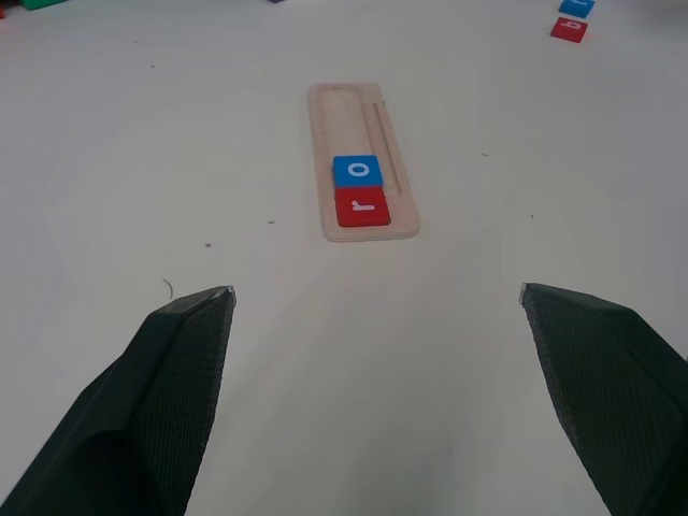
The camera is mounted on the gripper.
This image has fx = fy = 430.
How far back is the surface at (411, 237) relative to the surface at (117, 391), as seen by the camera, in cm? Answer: ~21.0cm
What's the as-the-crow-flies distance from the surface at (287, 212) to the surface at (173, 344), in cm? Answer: ~21.4cm
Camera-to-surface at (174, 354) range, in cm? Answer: ~6.9cm
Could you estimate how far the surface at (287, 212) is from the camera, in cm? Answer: ~27.8cm
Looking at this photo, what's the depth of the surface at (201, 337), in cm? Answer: ~8.1cm
